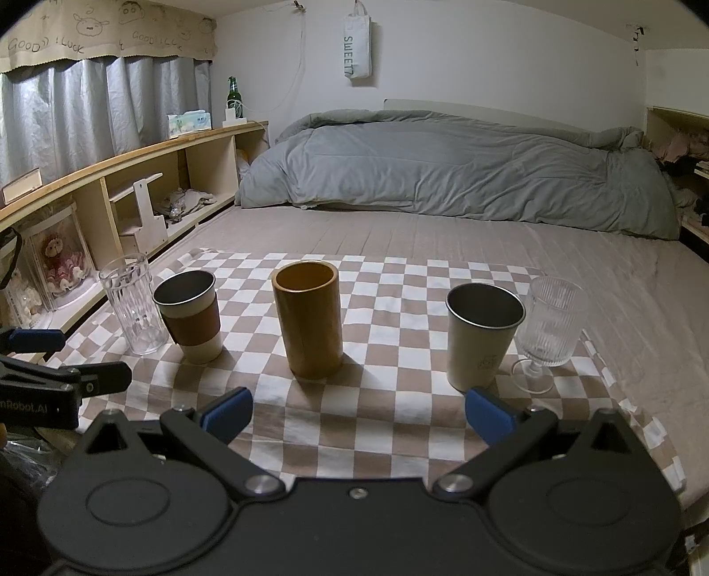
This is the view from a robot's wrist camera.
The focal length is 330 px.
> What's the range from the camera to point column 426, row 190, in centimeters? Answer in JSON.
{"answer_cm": 109.5}
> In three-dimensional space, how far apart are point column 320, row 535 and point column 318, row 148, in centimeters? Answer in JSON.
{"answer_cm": 126.8}
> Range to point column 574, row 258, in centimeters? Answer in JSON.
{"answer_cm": 81.5}
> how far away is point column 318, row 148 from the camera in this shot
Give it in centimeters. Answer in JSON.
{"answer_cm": 113.1}
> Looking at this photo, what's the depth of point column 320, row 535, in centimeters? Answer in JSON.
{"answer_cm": 4.3}
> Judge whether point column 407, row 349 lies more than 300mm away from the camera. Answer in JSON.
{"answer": true}
